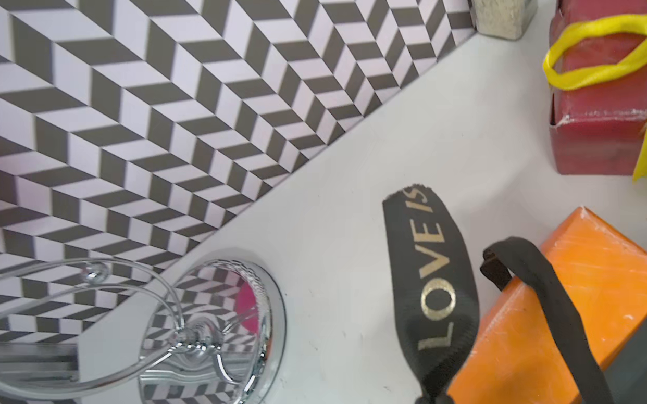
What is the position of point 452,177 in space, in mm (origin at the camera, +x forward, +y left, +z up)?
(296, -117, 20)

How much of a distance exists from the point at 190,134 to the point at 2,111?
0.11 meters

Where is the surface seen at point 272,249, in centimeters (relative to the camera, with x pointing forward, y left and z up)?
(37.5, 4.5, -4.5)

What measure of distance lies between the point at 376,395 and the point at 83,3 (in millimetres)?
321

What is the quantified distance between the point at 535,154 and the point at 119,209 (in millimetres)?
388

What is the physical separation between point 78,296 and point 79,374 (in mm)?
81

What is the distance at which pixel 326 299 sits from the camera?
0.32 m

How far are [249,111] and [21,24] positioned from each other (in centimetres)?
14.7

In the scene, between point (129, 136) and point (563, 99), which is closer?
point (563, 99)

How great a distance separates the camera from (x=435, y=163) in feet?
1.02

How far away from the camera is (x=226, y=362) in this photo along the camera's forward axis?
335 mm

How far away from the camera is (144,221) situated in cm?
40.8

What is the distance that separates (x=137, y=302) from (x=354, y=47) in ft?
1.16

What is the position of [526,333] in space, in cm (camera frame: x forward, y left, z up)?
(16.3, -10.5, -6.4)

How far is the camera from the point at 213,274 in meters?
0.38

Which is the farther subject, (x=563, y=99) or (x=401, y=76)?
(x=401, y=76)

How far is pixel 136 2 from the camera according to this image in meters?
0.27

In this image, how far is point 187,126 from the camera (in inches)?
13.73

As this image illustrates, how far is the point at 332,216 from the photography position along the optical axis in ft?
1.16

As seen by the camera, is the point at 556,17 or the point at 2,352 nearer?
the point at 556,17

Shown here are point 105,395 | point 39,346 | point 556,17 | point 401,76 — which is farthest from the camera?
point 39,346

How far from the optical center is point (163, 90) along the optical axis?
32.1cm

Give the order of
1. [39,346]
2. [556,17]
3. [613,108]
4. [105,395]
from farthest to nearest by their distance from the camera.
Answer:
1. [39,346]
2. [105,395]
3. [556,17]
4. [613,108]
